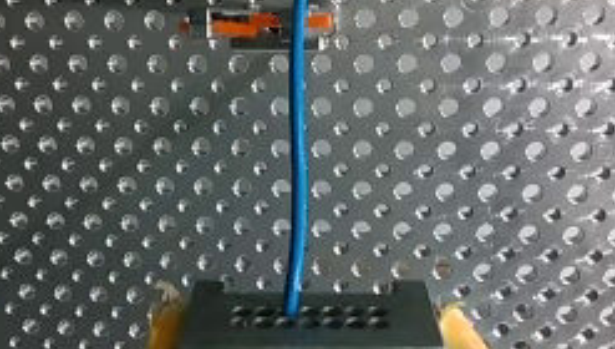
distance camera to the point at x=207, y=248: 38.3 cm
the point at x=509, y=76 to the point at x=601, y=275 dist: 10.6 cm
lens-to-point at x=21, y=165 distance: 38.6 cm
depth at the point at x=78, y=233: 39.0 cm
